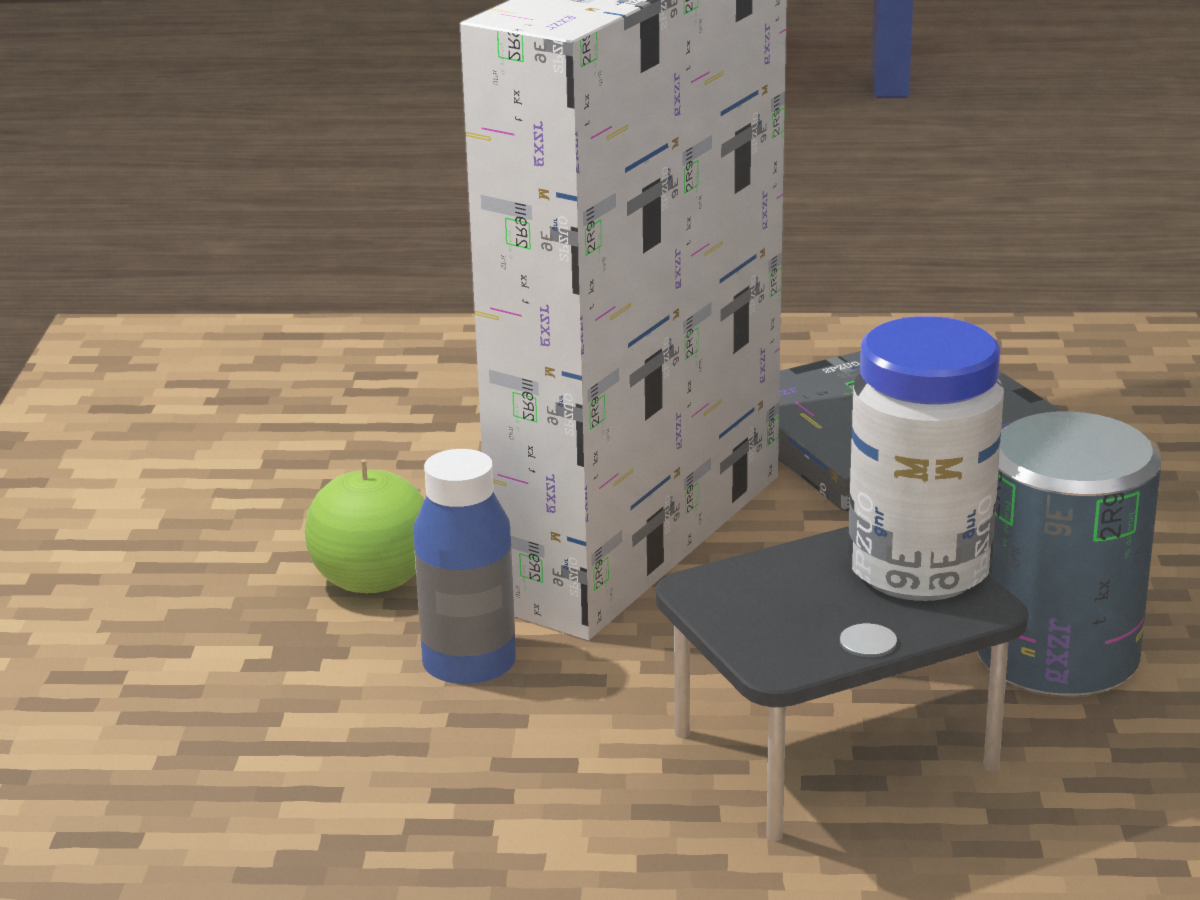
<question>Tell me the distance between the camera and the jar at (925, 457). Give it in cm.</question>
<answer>90.6 centimeters</answer>
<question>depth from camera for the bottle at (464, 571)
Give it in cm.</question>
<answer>100.6 centimeters</answer>
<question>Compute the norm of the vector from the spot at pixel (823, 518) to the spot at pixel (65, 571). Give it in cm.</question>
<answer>38.3 centimeters</answer>
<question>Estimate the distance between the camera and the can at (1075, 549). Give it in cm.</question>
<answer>97.4 centimeters</answer>
